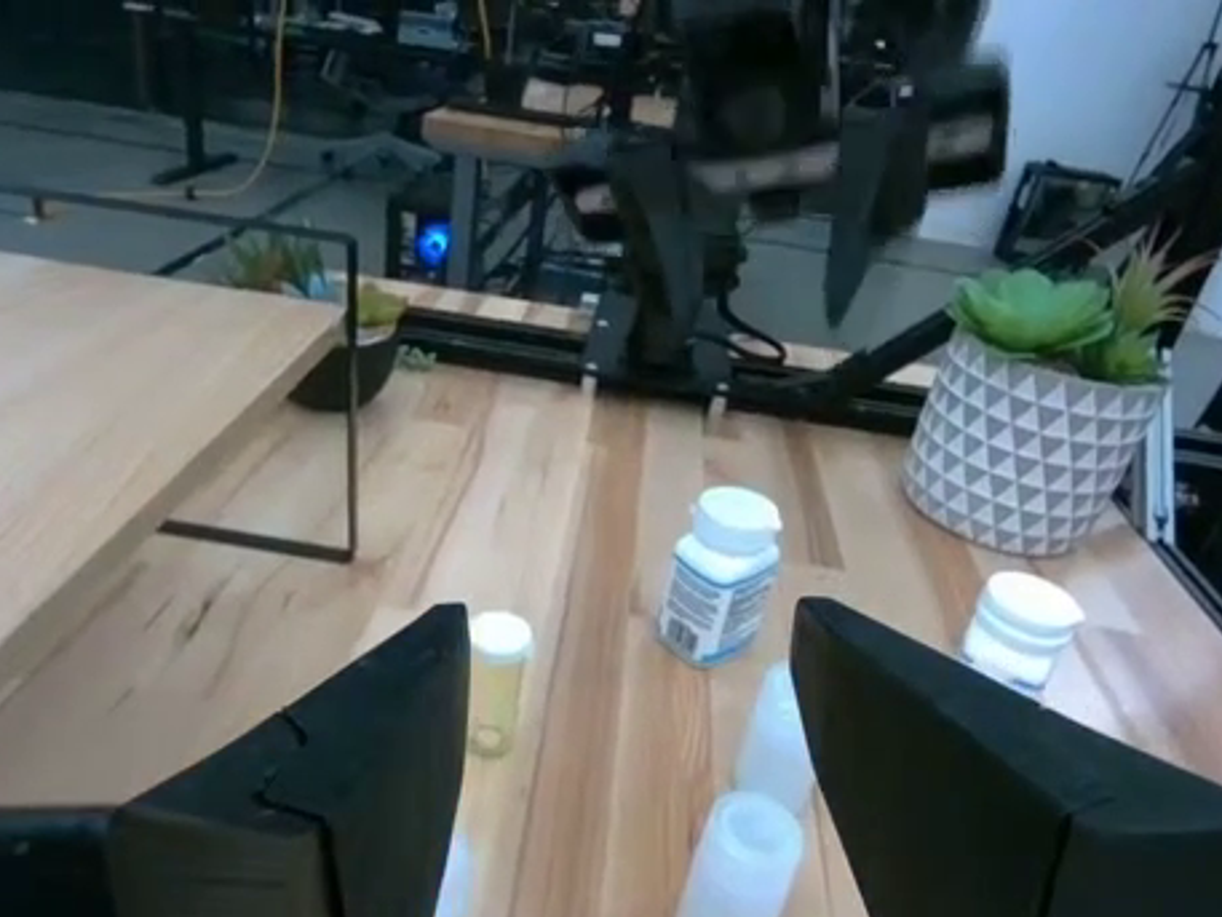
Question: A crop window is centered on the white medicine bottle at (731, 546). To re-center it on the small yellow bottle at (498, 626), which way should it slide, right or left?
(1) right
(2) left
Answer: 2

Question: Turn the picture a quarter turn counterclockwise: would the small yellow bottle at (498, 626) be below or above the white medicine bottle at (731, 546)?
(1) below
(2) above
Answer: 1

